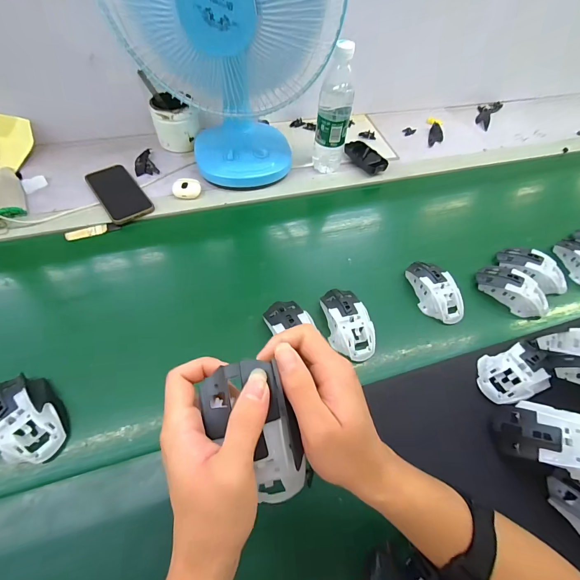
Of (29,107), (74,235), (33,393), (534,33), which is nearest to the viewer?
(33,393)

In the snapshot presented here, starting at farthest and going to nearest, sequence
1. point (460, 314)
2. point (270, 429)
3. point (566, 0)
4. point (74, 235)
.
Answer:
point (566, 0) → point (74, 235) → point (460, 314) → point (270, 429)

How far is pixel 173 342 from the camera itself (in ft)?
3.426

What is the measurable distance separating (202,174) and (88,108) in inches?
11.60

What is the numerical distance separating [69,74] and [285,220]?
52.5cm

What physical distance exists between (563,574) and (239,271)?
2.598 ft

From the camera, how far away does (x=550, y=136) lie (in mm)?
831

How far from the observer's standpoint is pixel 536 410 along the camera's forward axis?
0.361 meters

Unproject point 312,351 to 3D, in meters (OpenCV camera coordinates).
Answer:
(0.016, 0.045, 0.225)

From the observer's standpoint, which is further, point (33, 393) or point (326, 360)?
point (33, 393)

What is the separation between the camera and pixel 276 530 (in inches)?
12.99

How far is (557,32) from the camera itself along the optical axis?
1.176 metres

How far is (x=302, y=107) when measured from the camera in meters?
0.785

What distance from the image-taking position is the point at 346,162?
69.2 cm

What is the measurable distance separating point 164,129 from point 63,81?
19.1 cm

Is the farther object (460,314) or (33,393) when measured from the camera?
(460,314)

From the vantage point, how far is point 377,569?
308 mm

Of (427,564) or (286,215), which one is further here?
(286,215)

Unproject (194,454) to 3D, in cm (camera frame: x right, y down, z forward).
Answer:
(-5.8, 10.0, 18.7)

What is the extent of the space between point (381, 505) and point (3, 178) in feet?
2.564

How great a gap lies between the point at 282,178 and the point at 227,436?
1.866ft

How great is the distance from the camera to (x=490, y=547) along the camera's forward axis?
0.233m

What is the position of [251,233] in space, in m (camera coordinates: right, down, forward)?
(-0.105, -0.154, 0.843)
